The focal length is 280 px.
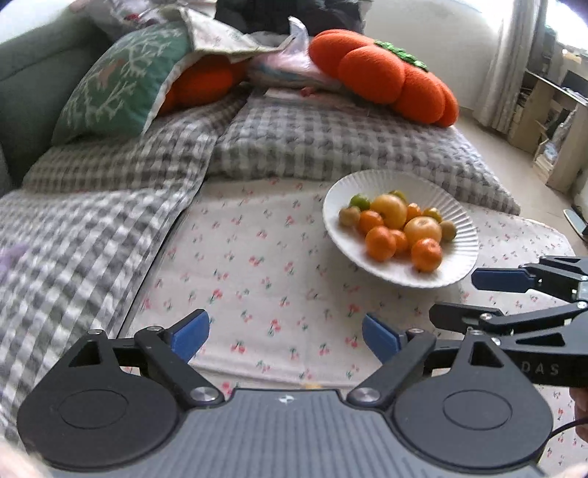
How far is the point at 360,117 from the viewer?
18.38 inches

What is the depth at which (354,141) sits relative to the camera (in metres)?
0.411

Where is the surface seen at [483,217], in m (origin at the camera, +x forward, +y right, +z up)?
(0.385, 0.347, 0.060)

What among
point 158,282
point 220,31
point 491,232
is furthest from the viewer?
point 220,31

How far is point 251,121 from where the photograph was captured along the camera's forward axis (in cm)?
44.4

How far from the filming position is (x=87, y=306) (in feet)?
0.757

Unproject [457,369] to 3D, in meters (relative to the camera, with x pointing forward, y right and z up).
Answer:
(0.060, 0.048, -0.033)

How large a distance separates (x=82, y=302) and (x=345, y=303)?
11.40 inches

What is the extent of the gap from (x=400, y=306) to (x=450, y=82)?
2.434m

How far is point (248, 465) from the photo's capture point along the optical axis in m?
0.039

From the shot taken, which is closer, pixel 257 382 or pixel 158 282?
pixel 257 382

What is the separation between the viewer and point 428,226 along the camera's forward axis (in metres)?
0.300

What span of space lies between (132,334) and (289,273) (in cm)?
19.3

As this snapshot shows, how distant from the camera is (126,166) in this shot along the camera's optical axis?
39.2 cm

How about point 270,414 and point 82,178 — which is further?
point 82,178

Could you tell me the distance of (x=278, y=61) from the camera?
0.533 m

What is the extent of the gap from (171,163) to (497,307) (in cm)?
52.1

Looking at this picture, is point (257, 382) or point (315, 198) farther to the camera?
point (315, 198)

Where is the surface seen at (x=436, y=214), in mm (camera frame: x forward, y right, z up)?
(325, 203, 49)

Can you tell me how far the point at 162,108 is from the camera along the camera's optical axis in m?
0.467

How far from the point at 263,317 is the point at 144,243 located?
168mm

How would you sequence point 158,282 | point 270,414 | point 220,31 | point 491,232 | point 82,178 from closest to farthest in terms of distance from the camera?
1. point 270,414
2. point 158,282
3. point 491,232
4. point 82,178
5. point 220,31

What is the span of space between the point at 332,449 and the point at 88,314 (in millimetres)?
286
